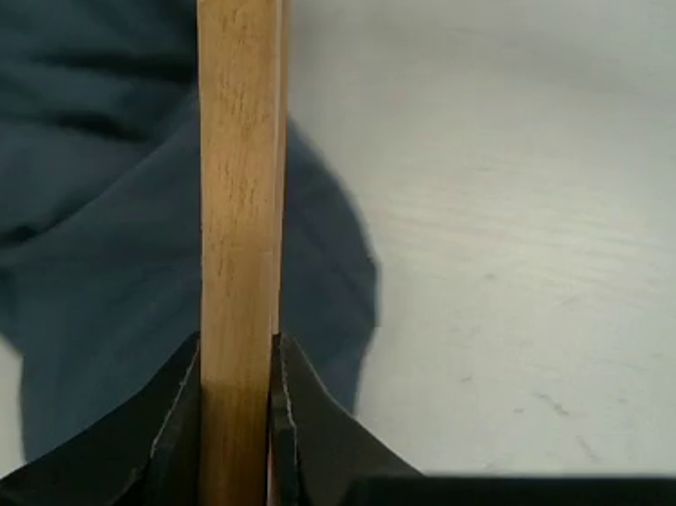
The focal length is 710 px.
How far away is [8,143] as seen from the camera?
0.827 feet

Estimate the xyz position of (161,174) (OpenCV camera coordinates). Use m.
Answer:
(-0.066, -0.029, 0.262)

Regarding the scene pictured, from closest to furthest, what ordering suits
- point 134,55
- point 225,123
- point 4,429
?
point 225,123
point 134,55
point 4,429

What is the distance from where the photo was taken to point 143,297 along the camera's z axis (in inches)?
11.34

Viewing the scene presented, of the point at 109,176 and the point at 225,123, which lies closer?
the point at 225,123

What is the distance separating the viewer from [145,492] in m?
0.07

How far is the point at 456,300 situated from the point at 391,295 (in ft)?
0.09

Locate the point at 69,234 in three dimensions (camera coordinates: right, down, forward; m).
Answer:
(-0.103, -0.007, 0.265)

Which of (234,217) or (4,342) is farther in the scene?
(4,342)

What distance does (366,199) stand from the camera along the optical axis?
12.23 inches

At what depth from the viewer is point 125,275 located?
0.29 metres

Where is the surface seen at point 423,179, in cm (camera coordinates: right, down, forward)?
(3.6, -3.1, 31.1)

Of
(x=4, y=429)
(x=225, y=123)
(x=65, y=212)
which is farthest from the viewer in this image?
(x=4, y=429)

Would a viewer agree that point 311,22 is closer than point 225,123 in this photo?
No

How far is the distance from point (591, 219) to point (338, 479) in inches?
10.10

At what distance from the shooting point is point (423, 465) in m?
0.30

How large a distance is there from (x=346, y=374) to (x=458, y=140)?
0.11 m

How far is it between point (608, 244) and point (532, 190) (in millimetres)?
38

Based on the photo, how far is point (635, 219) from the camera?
305mm

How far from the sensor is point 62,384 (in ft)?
0.96

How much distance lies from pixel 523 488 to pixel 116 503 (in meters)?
0.04

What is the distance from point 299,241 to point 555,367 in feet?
0.39

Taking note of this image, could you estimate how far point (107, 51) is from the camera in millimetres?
276
